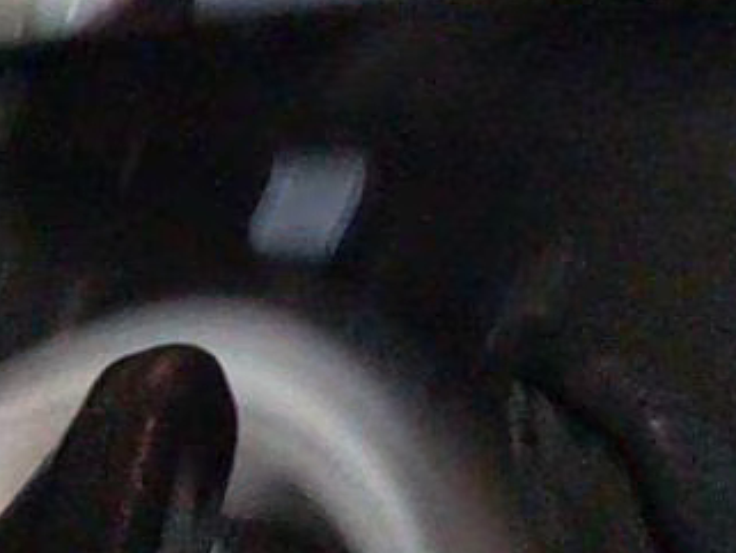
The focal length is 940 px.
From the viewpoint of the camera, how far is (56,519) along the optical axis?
0.069 meters

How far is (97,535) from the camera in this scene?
67mm

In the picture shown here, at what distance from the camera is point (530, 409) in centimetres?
9.6

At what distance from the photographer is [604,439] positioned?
8.1 cm

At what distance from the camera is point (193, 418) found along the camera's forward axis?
0.085m

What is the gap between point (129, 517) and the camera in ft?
0.227

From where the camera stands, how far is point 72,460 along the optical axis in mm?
76
